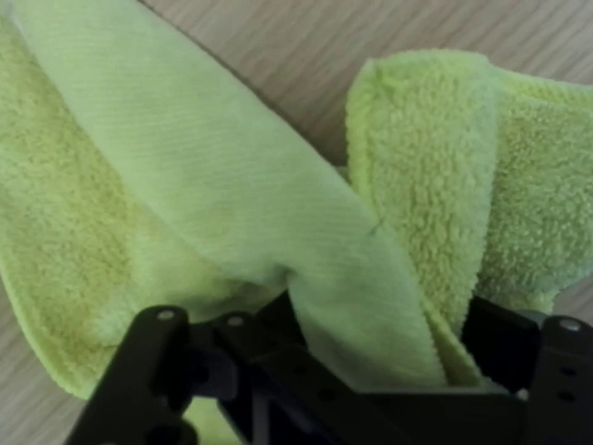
Could you estimate how far point x=228, y=66 is from the camera? (in meters)
=> 0.144 m.
Looking at this photo, what's the depth of point x=25, y=88? (in meters)
=> 0.141 m.
How far do you reckon point x=228, y=66 is from point x=97, y=225? (in meters)
=> 0.068 m.
What's the distance to point x=254, y=278 from the camera position? (in meters)
=> 0.140 m.
From where this photo was taken, how far away is point x=425, y=277? (in meters)
=> 0.128 m.
Distance of point x=550, y=110 from the lens? (in meters)
=> 0.132 m.
What's the 3D distance point x=550, y=110 to point x=128, y=76? (in meters)
=> 0.122 m.
What is the Euclidean distance between point x=425, y=277 and point x=254, y=278? (in meters)
=> 0.050 m.
